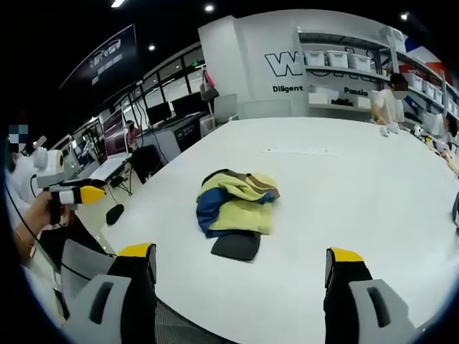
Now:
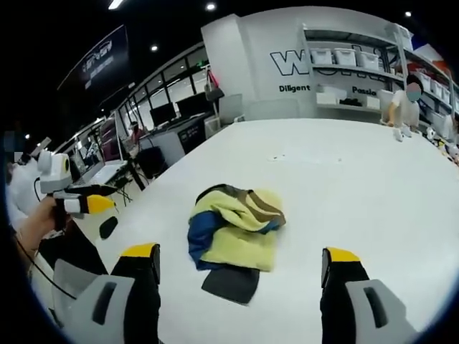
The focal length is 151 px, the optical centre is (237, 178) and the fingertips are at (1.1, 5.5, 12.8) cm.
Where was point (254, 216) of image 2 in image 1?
[254, 190]
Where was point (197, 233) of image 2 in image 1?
[206, 207]
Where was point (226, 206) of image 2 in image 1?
[231, 182]
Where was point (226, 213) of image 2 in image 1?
[231, 188]
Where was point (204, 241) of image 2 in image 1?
[213, 213]
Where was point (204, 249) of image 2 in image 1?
[212, 220]
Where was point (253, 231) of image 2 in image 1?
[253, 201]
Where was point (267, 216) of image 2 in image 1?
[264, 190]
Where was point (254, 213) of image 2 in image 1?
[253, 188]
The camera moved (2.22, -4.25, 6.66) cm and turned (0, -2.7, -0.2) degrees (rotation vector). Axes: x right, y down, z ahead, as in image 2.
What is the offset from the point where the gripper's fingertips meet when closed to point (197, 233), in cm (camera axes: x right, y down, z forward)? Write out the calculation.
Match in image 1: (206, 207)
Lens distortion: too large to triangulate
Depth by eye ≈ 27.2 cm
Right of the camera ≈ -7.7 cm
Down from the camera ≈ 10.7 cm
From the fingertips = (right, down, depth) - fingertips = (-7.7, 10.7, 27.2) - (1.1, 5.5, 12.8) = (-8.8, 5.2, 14.4) cm
Between the fingers? no
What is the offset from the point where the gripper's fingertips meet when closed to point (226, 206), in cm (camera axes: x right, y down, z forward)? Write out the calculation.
Match in image 1: (231, 182)
Lens distortion: small
Without the rotation = (231, 182) rotated by (0, 2.7, 0.2) degrees = (238, 182)
Disparity in y = 182 - 206 = -24 px
Pixels from centre = 182 - 178 = 4 px
Depth = (focal length * move down - pixels from centre * move ahead) / disparity = (151 * (-4.25) - 4 * 6.66) / (-24) = (-641.75 - 26.64) / (-24) = -668.39 / (-24) = 27.8 cm
Right of the camera ≈ -1.9 cm
Down from the camera ≈ 5.1 cm
From the fingertips = (right, down, depth) - fingertips = (-1.9, 5.1, 27.8) - (1.1, 5.5, 12.8) = (-3.0, -0.4, 15.0) cm
Between the fingers? no
